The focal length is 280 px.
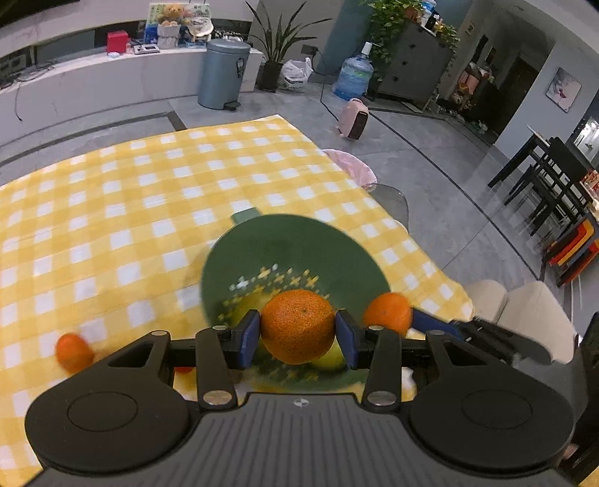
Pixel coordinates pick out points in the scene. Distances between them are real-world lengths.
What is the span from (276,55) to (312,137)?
0.80m

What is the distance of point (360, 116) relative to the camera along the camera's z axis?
1.47 m

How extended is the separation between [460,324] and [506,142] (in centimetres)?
456.8

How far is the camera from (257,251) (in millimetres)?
324

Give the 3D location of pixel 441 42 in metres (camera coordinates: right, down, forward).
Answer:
(1.551, -2.280, 2.144)

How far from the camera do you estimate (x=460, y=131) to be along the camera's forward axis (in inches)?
125.48

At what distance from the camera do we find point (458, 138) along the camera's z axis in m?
2.83

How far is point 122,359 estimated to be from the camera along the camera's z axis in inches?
2.85

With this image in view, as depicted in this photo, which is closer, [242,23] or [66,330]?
[66,330]

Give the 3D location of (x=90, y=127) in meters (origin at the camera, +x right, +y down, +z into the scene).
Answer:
(-1.109, -0.641, 1.058)

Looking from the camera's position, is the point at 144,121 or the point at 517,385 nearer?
the point at 517,385

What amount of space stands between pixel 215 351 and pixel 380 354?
57 millimetres

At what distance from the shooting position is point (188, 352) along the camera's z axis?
0.304ft

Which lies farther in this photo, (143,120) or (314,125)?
(314,125)

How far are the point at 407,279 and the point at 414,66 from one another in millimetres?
2926

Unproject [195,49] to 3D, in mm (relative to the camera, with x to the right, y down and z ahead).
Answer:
(-626, -1186, 1256)

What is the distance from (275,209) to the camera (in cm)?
43.9

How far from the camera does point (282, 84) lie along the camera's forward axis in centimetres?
188.7

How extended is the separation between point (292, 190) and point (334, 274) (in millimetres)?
195

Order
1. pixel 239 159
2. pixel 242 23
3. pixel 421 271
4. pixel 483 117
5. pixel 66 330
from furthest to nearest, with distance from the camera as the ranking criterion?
pixel 483 117 > pixel 242 23 > pixel 239 159 > pixel 421 271 > pixel 66 330

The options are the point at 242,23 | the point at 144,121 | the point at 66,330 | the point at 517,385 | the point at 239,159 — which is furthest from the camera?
the point at 242,23

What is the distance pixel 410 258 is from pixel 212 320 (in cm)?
35.7

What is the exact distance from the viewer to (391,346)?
95 mm
